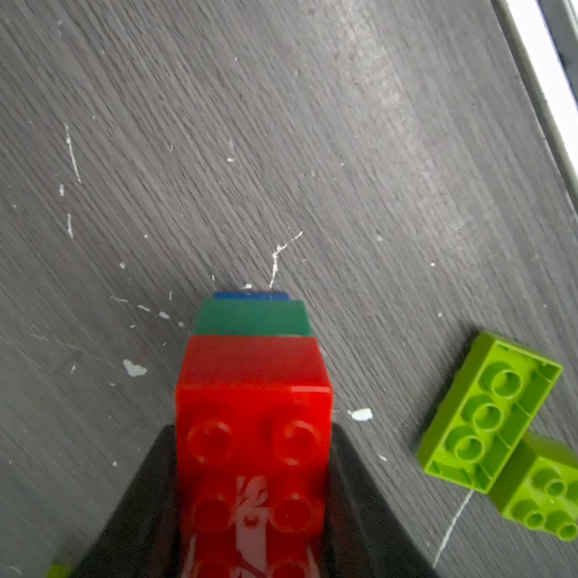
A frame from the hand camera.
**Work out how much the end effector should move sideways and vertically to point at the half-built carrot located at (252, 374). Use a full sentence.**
The lateral and vertical move bringing the gripper in line with the half-built carrot located at (252, 374) is 0.2 cm right and 3.4 cm up.

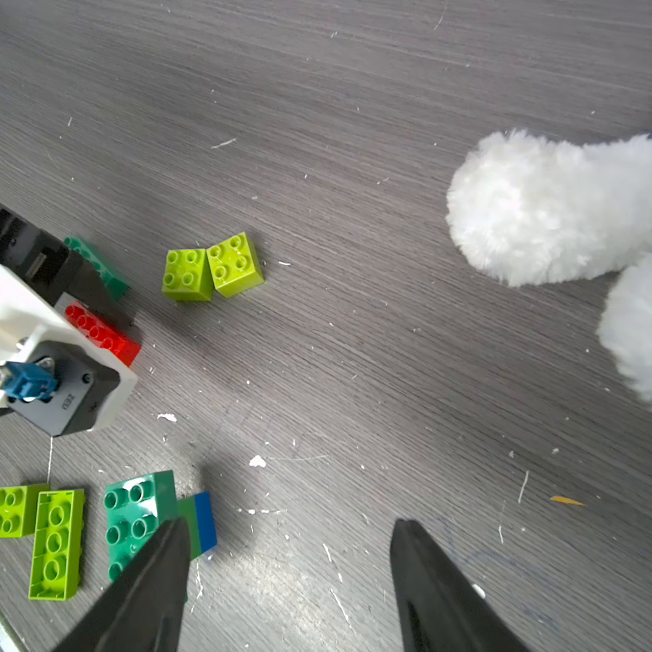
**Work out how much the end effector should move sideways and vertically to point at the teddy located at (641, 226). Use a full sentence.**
The lateral and vertical move bringing the gripper in line with the teddy located at (641, 226) is 14.4 cm right and 5.5 cm up.

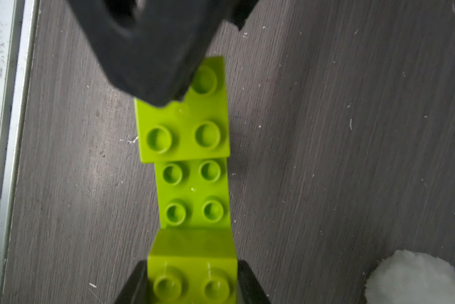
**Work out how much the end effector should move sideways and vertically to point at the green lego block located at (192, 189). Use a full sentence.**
The lateral and vertical move bringing the gripper in line with the green lego block located at (192, 189) is 0.2 cm left and 2.8 cm up.

